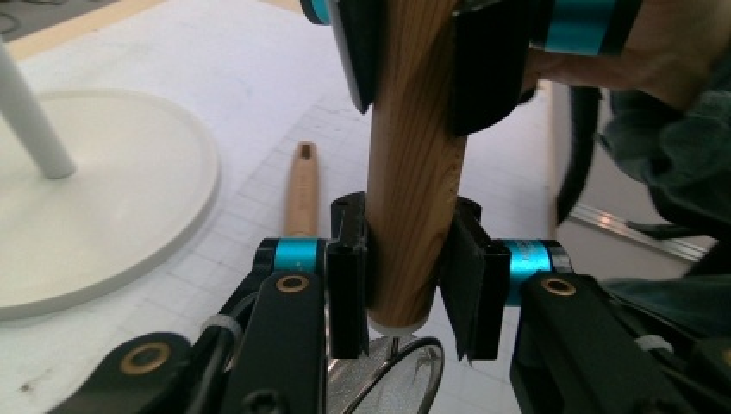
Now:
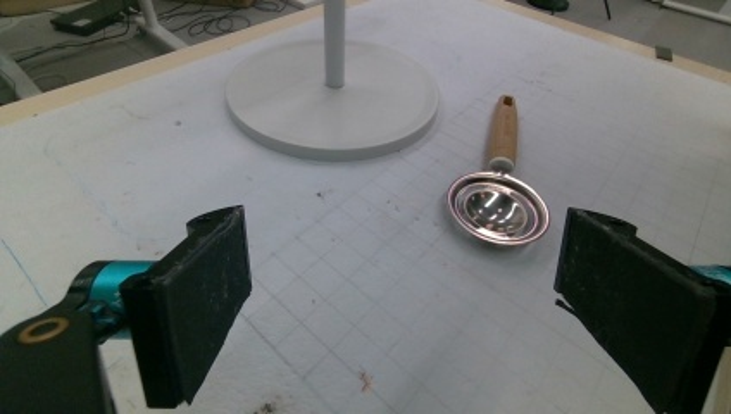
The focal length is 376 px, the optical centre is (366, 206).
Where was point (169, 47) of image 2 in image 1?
out of view
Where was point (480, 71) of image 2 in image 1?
[275, 107]
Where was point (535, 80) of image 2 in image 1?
[340, 108]
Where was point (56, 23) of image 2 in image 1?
out of view
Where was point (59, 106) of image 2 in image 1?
out of view
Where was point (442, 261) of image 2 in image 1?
out of view
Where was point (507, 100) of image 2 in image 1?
[305, 150]
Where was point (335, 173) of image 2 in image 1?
[60, 332]
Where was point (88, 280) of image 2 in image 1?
on the gripper
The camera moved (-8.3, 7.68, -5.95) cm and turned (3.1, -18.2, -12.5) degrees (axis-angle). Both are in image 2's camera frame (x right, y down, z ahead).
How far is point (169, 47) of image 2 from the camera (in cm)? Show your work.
Match in image 1: out of view, so can't triangulate
Depth by eye: about 160.1 cm
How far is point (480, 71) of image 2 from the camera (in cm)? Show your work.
Match in image 1: (275, 107)
Lens distortion: small
Without the rotation = (275, 107) rotated by (-3.1, 18.2, 12.5) degrees = (416, 126)
Shift in x = 416 - 480 = -64 px
Pixels from centre = 416 - 366 = 50 px
Depth = (focal length * move right - pixels from centre * move ahead) / shift = (376 * (-8.3) - 50 * (-5.95)) / (-64) = (-3120.8 - (-297.5)) / (-64) = -2823.3 / (-64) = 44.1 cm
